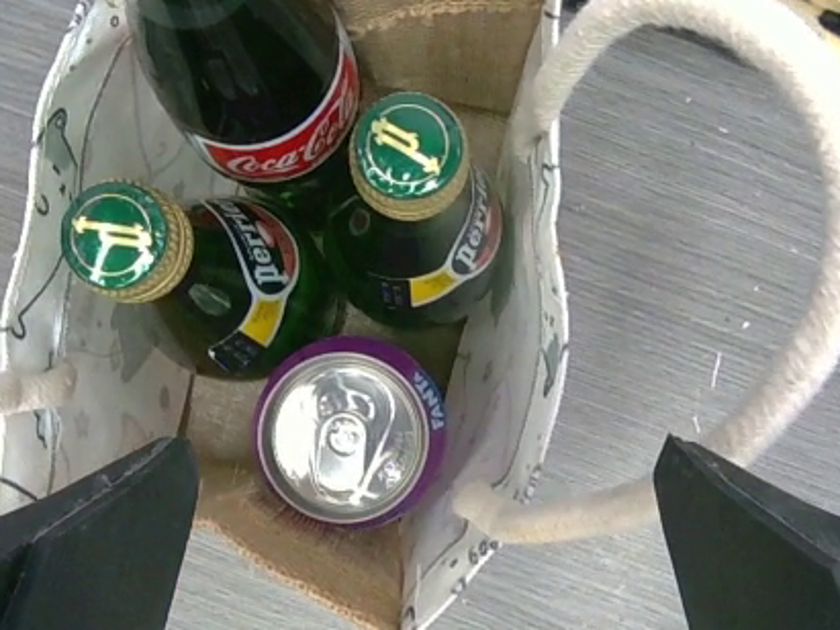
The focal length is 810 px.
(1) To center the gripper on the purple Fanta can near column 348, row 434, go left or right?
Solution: left
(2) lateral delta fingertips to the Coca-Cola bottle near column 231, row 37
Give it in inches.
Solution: left by 1.7 inches
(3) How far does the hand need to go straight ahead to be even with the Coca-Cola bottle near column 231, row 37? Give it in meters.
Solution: 0.090 meters
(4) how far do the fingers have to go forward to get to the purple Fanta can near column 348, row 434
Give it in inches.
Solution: 2.5 inches
